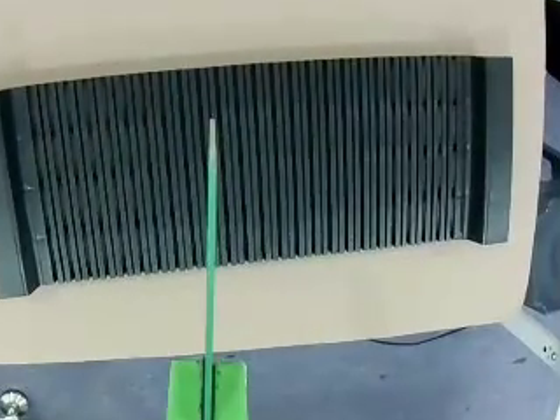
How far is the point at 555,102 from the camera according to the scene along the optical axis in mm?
1640

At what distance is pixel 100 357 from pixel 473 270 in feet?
1.300

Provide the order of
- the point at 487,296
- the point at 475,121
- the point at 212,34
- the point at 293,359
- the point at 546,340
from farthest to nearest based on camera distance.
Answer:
the point at 293,359
the point at 546,340
the point at 487,296
the point at 475,121
the point at 212,34

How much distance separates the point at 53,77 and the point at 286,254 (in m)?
0.262

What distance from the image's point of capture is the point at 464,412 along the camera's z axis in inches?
72.30

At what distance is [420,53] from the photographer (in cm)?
57.5

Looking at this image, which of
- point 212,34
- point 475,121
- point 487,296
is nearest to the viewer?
point 212,34

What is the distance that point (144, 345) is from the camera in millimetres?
588

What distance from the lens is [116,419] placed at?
5.186ft

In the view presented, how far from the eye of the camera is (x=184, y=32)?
524mm

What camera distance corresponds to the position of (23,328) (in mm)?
557

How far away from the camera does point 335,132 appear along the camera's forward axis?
554 millimetres

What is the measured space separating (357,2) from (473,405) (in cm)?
160.3

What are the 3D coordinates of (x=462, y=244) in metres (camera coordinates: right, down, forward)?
(0.192, 0.035, 0.637)

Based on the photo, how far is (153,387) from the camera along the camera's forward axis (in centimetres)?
157.5

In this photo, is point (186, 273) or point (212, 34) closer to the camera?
point (212, 34)

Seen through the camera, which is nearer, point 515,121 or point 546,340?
point 515,121

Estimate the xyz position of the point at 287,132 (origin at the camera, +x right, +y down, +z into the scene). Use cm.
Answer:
(0.8, -6.8, 54.5)

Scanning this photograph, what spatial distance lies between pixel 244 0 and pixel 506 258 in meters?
0.385

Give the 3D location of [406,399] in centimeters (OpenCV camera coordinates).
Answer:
(38.4, 55.3, 176.8)

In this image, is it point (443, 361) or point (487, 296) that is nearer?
point (487, 296)

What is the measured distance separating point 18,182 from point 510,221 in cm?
49.2

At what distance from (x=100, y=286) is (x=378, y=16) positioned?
360mm
